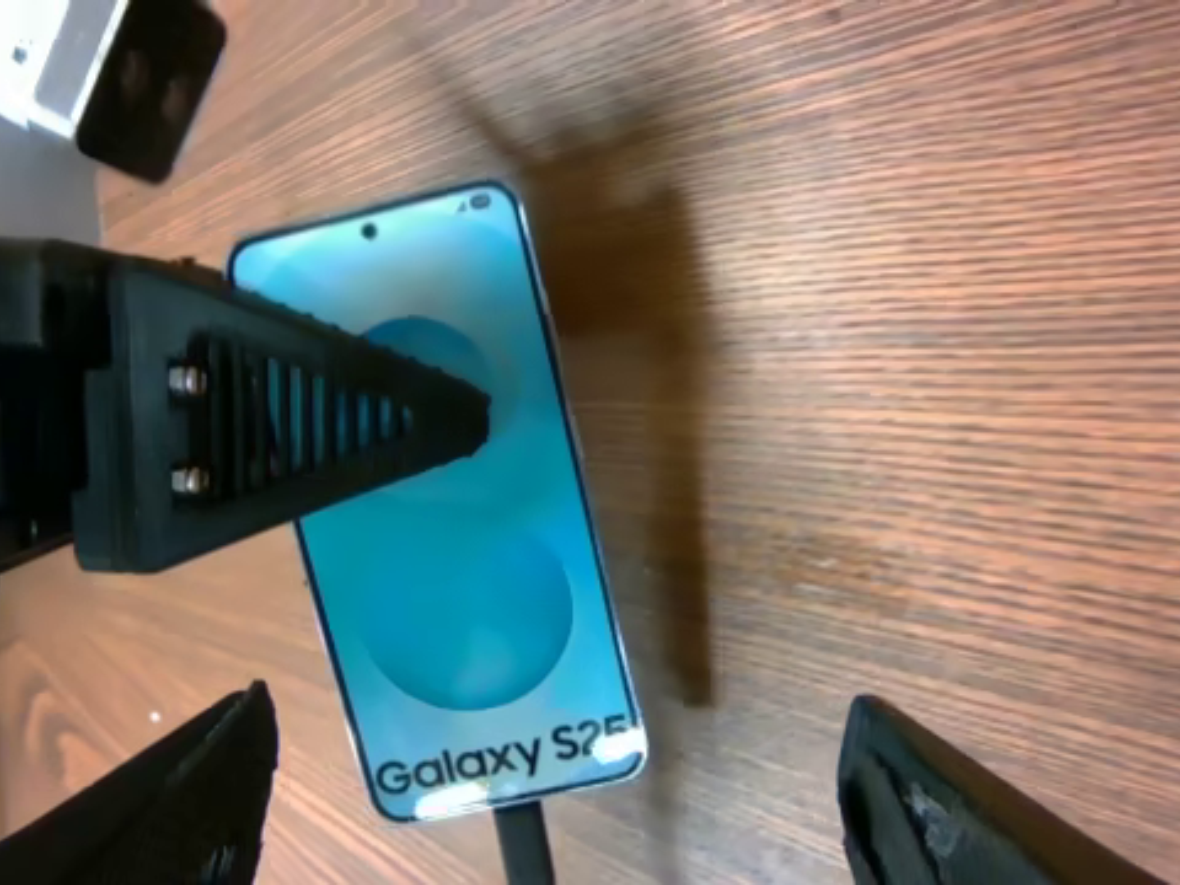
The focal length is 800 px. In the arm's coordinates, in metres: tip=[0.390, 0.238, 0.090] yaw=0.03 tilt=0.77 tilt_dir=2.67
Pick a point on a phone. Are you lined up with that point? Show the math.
Phone: pixel (480, 591)
Going straight down, the gripper lands at: (865, 571)
Offset right in the image ~ -0.074 m
Offset up in the image ~ -0.009 m
Image right, in the arm's axes = (cos(yaw), sin(yaw)) = (cos(0.03), sin(0.03)) = (1.000, 0.030)
Image up, in the arm's axes = (-sin(yaw), cos(yaw)) = (-0.030, 1.000)
Move = offset right * image right + offset up * image up = -0.074 * (1.000, 0.030) + (-0.009) * (-0.030, 1.000) = (-0.074, -0.011) m
New position = tip + move = (0.390, 0.238) + (-0.074, -0.011) = (0.316, 0.227) m
Distance to move = sqrt((-0.074)**2 + (-0.011)**2) = 0.075 m
Lined up (within 0.02 m)? 0.075 >= 0.02, so no
